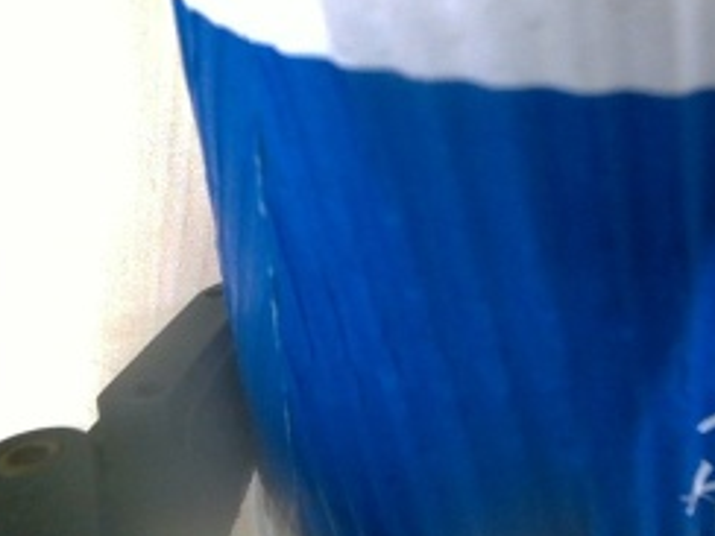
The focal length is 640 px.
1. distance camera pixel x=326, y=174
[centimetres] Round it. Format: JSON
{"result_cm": 4}
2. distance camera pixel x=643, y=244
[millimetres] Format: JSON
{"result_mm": 39}
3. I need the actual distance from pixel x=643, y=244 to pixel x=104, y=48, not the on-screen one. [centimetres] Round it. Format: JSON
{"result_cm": 17}
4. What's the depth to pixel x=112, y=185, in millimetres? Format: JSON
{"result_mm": 173}
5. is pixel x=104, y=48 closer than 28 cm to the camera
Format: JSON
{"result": true}
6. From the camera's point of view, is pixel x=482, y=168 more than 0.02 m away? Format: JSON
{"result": true}
